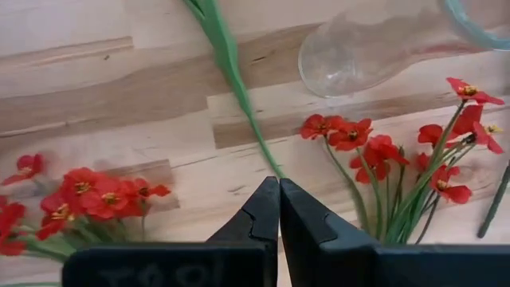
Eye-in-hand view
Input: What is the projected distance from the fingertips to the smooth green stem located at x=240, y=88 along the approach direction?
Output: Looks like 11.9 cm.
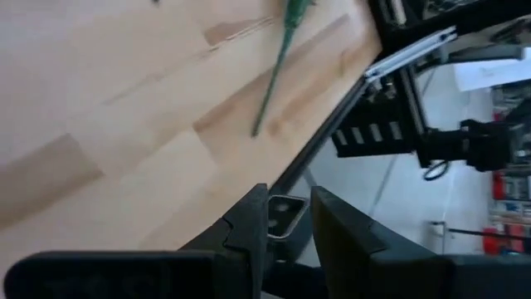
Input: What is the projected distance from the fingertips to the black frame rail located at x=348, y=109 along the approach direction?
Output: Looks like 28.7 cm.
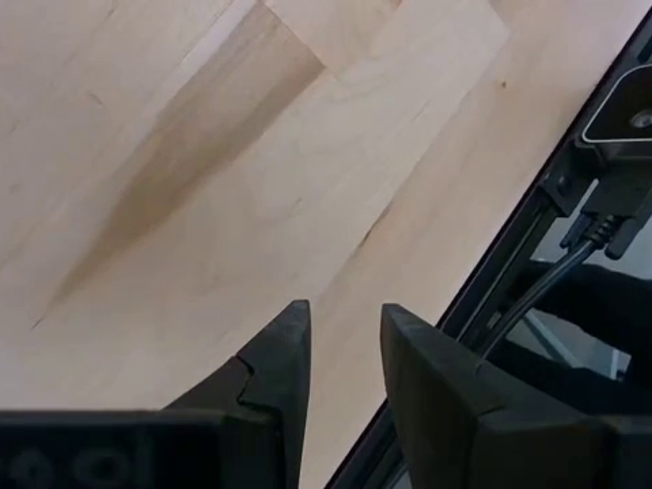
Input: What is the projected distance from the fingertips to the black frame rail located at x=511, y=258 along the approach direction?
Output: Looks like 8.3 cm.
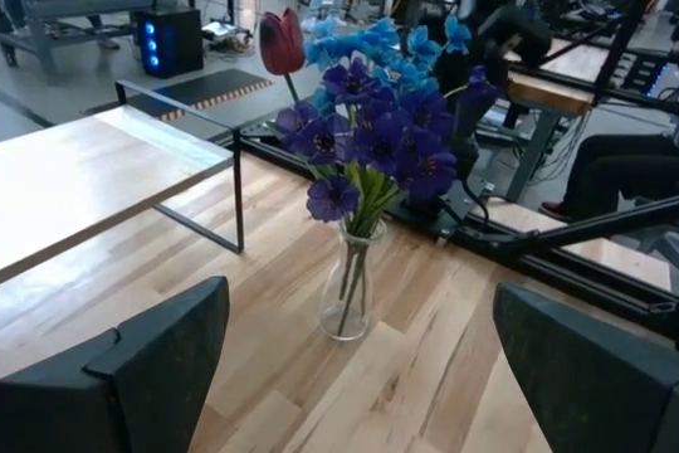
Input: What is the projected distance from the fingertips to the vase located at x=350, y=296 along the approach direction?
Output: Looks like 29.4 cm.
